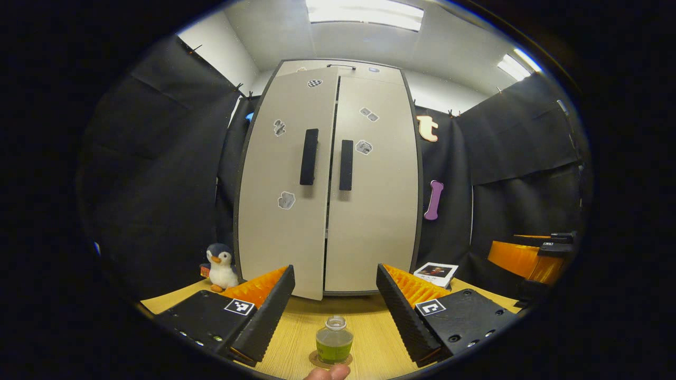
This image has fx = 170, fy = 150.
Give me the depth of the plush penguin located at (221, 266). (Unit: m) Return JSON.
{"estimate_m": 0.478}
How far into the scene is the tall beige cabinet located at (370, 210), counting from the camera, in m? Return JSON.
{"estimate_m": 0.423}
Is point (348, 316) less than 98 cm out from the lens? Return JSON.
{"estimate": true}
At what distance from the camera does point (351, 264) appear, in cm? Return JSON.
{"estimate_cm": 42.0}
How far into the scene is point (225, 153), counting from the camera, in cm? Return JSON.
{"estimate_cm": 102.5}
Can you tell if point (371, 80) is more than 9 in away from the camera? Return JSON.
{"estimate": true}
